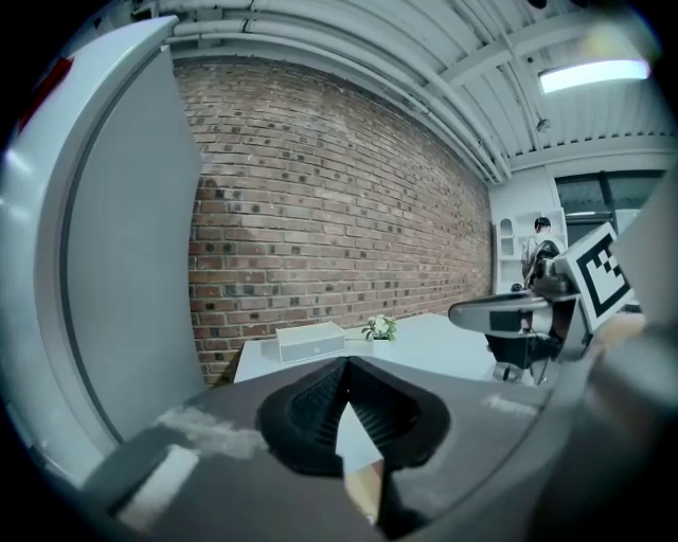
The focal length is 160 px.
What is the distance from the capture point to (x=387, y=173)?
90.4 cm

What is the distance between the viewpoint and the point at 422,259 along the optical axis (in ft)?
3.512

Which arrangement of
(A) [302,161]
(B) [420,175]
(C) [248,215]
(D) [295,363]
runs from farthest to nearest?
1. (B) [420,175]
2. (A) [302,161]
3. (C) [248,215]
4. (D) [295,363]

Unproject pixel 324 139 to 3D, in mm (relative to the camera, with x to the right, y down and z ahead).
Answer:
(-99, -736, 712)

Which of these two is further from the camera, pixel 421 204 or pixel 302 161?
pixel 421 204

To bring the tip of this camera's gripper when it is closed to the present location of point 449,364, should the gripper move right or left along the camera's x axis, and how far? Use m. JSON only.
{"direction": "right", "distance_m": 0.364}

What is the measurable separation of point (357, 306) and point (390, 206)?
632 mm

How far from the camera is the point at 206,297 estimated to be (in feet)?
1.728

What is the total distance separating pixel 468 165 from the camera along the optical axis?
1543 millimetres

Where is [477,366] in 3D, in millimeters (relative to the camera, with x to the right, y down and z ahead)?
(462, 320, 405)

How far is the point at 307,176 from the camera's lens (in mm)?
690

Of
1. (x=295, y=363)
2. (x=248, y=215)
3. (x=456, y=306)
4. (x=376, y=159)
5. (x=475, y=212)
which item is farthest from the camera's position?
(x=475, y=212)

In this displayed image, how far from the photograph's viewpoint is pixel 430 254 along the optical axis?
3.657ft

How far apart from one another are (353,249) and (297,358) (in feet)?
1.858

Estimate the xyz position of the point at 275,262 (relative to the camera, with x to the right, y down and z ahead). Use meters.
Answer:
(-0.286, -0.052, 0.652)

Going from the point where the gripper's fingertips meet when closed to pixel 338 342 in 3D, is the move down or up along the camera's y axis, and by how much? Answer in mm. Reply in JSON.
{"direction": "down", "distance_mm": 197}

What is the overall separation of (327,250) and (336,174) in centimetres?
41.3

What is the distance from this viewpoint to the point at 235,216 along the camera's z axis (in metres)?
0.567

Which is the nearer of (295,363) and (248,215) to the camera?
(295,363)

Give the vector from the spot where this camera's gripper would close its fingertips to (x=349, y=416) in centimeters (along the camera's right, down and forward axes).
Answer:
(0.6, 26.0, 17.1)

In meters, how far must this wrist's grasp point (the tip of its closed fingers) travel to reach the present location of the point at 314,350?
0.465

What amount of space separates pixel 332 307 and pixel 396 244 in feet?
1.812

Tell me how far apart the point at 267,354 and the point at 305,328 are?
0.174m

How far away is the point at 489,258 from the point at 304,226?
259.2 cm

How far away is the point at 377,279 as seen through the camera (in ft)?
2.940

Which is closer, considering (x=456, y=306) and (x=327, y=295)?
(x=456, y=306)

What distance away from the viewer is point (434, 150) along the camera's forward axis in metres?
1.168
